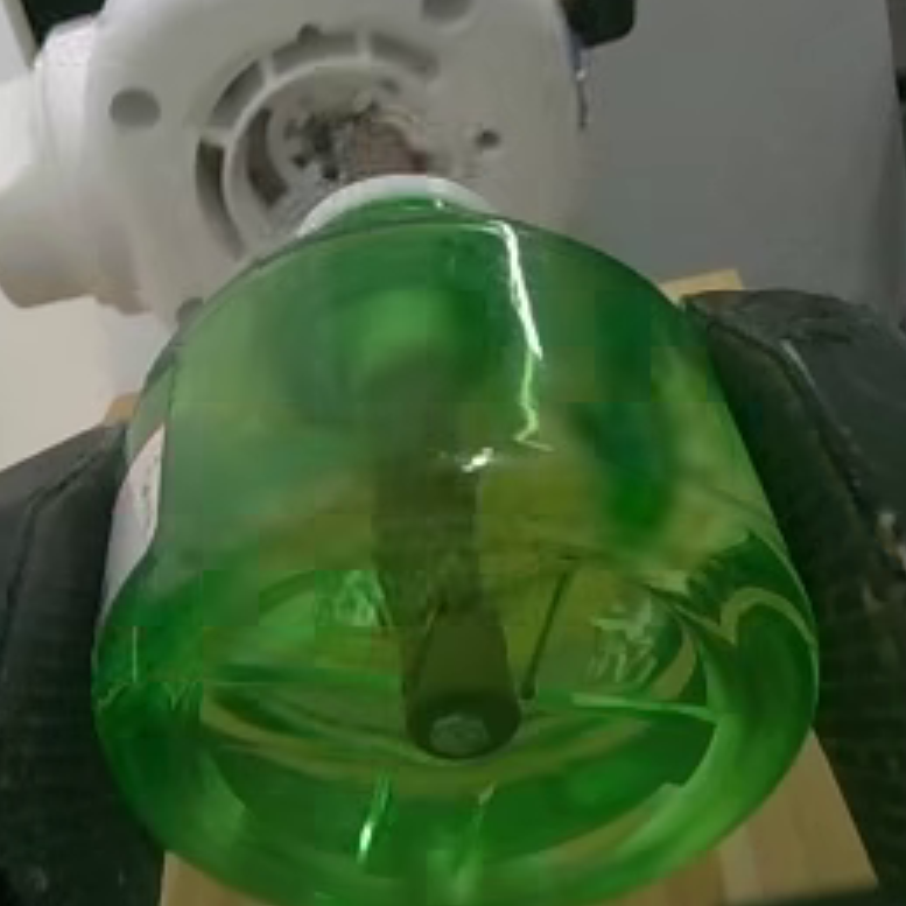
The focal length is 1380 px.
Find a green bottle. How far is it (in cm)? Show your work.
Position in the image: (459, 627)
Edges: (95, 693), (740, 441)
Size in the image = √((740 − 95)² + (693 − 441)²) = 692 px
Physical size ≈ 4.1 cm
Depth = focal length × physical size ÷ size in the image = 1380 × 4.1 ÷ 692 = 8.2 cm
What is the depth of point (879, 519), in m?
0.070
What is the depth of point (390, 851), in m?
0.087
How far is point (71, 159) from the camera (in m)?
0.161
